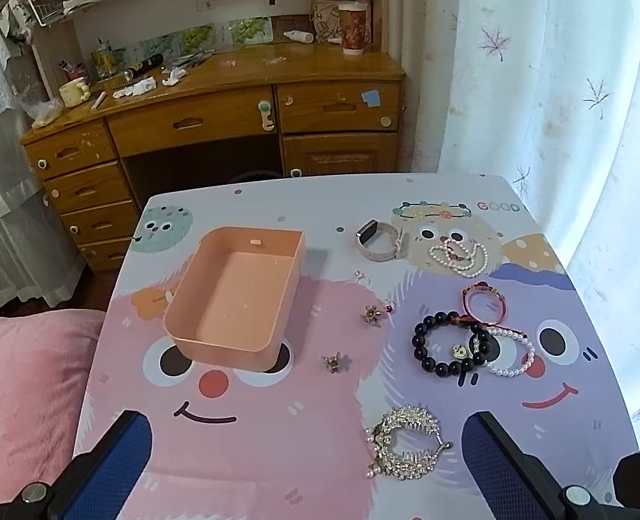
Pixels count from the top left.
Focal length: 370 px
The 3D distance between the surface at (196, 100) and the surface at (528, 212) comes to 82.8 cm.
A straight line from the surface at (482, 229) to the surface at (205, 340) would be 42.8 cm long.
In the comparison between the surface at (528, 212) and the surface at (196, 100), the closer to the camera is the surface at (528, 212).
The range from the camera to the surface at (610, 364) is 35.8 cm.
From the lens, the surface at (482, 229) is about 53.2 cm away.
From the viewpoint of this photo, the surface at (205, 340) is 40.6 cm away.
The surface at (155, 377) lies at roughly 37.5 cm from the camera.
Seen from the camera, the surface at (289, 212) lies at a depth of 56.6 cm.
